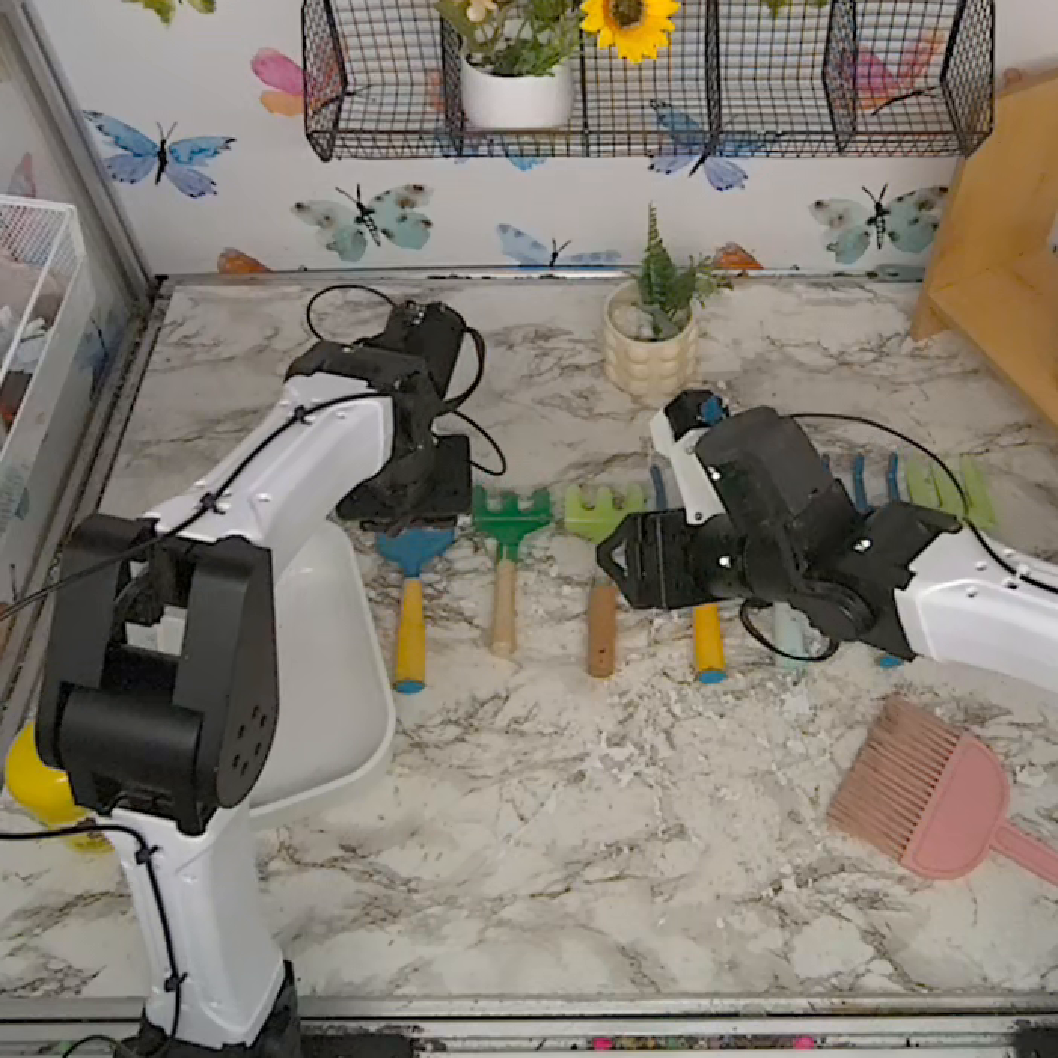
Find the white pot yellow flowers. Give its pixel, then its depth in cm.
(517, 3), 88.5 cm
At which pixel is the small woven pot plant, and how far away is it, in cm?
(650, 326), 112.7 cm
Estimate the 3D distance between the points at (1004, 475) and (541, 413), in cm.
44.9
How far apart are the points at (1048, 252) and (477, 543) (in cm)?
64.2
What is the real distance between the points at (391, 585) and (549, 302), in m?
0.37
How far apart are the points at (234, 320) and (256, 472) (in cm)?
66.0
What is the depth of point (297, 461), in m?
0.60
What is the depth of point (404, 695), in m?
0.94
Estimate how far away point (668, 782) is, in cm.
89.0
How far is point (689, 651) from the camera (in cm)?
95.7
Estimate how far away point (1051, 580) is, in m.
0.57
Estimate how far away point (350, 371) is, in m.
0.70
